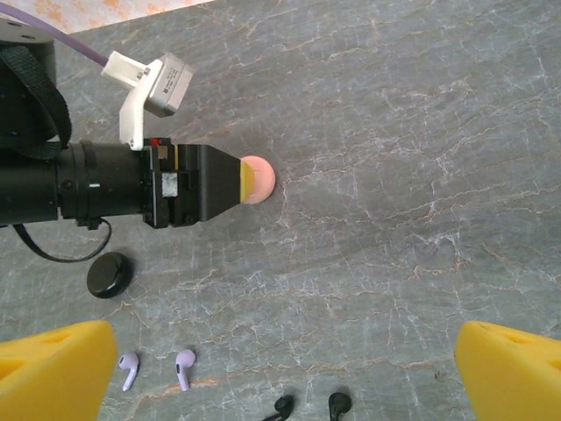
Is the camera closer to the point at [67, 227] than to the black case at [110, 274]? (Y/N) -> N
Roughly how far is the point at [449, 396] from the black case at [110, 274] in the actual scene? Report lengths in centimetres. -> 32.0 cm
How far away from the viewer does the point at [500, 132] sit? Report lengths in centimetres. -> 29.6 cm
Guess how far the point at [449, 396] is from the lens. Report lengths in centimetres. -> 23.4 cm
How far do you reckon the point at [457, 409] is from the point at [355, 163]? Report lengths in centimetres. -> 21.1 cm
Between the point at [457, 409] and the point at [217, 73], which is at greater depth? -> the point at [217, 73]
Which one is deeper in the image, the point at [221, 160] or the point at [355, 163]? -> the point at [355, 163]
